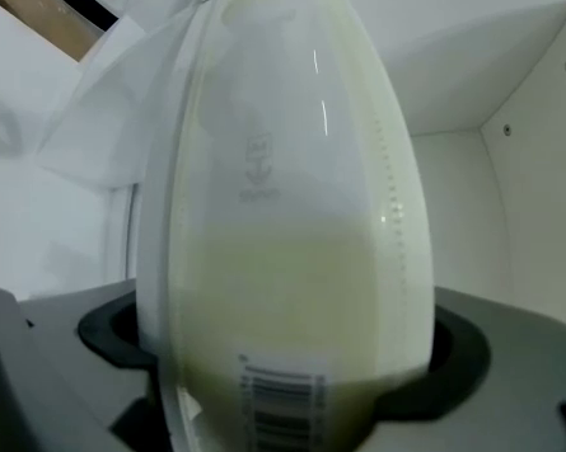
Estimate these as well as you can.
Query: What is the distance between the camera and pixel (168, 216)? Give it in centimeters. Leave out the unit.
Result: 6
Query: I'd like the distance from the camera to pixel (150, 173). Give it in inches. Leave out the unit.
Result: 2
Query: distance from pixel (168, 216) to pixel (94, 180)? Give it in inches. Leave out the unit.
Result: 19
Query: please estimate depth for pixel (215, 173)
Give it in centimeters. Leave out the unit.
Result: 6
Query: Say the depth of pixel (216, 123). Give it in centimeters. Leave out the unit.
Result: 6
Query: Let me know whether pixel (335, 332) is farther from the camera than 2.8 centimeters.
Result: yes
